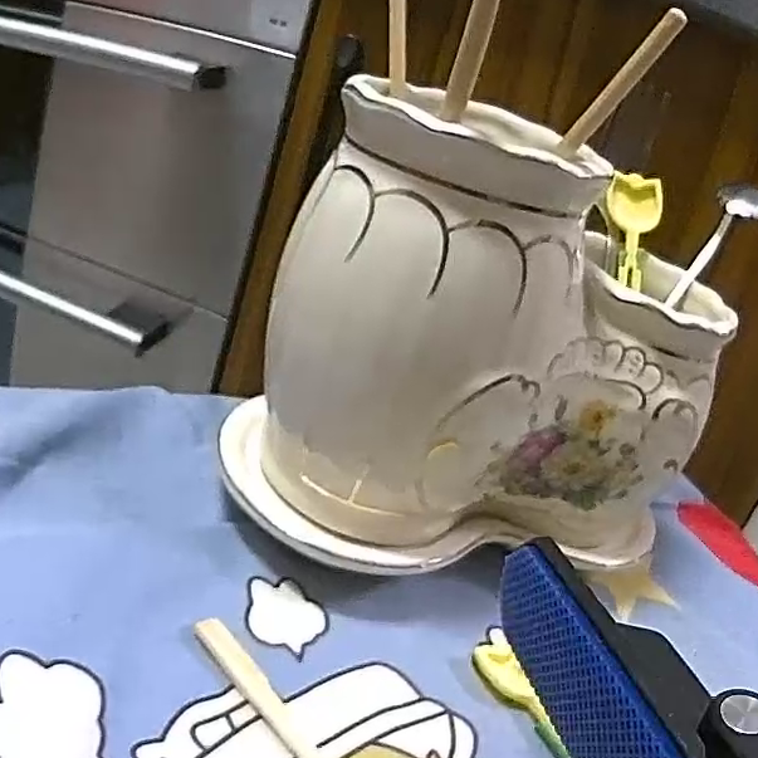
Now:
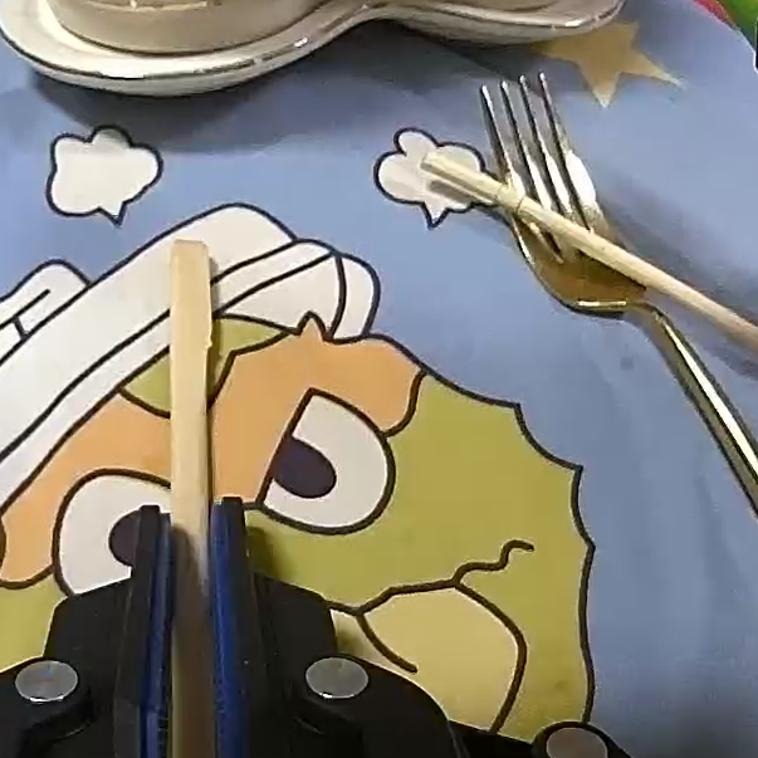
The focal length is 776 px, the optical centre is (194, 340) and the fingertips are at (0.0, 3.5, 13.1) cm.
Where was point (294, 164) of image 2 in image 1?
[419, 639]
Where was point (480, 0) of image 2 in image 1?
[561, 538]
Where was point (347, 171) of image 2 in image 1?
[454, 651]
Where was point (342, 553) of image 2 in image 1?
out of view
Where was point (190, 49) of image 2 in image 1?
[372, 541]
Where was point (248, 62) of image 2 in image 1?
[415, 564]
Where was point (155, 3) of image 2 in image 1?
[366, 504]
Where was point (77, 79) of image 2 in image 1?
[290, 543]
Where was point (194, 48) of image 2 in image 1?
[374, 540]
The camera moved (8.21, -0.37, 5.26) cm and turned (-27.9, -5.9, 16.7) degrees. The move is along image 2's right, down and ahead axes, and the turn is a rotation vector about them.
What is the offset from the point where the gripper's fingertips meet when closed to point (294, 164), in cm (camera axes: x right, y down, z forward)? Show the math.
In image 1: (419, 639)
Lens distortion: too large to triangulate
Depth ≈ 18.3 cm
Right of the camera ≈ 2.4 cm
Down from the camera ≈ -4.3 cm
Offset = (right, down, depth) - fingertips = (2.4, -4.3, 18.3) - (0.0, 3.5, 13.1) = (2.4, -7.8, 5.2) cm
Would closing now pinch that exact spot? no
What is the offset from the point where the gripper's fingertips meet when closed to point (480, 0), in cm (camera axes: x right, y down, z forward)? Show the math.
In image 1: (561, 538)
Lens distortion: too large to triangulate
Depth ≈ 18.0 cm
Right of the camera ≈ 7.5 cm
Down from the camera ≈ -8.9 cm
Offset = (right, down, depth) - fingertips = (7.5, -8.9, 18.0) - (0.0, 3.5, 13.1) = (7.5, -12.4, 4.9) cm
Would closing now pinch that exact spot? no
